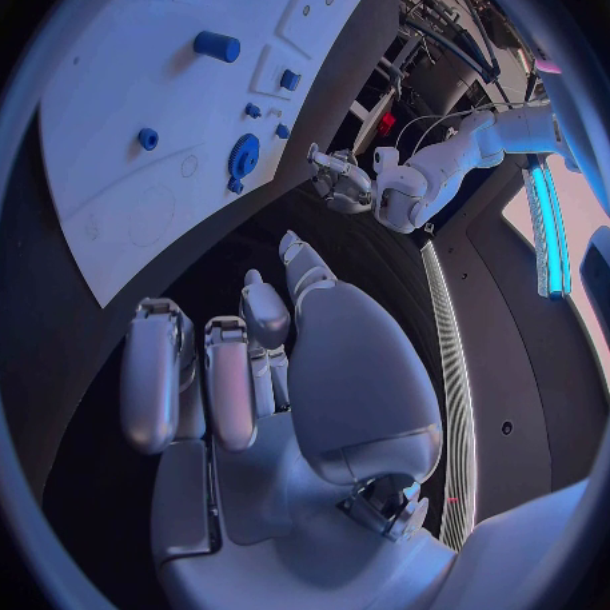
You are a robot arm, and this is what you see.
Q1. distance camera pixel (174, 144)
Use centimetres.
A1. Estimated at 11.3 centimetres.

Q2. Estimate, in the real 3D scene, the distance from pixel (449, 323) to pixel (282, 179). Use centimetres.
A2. roughly 189.8 centimetres

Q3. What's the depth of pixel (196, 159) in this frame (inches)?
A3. Looks like 6.3 inches.

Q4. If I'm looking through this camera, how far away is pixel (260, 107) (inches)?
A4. Roughly 7.5 inches.

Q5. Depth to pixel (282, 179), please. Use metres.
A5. It's 0.461 metres away.

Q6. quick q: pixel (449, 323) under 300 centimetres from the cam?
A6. yes

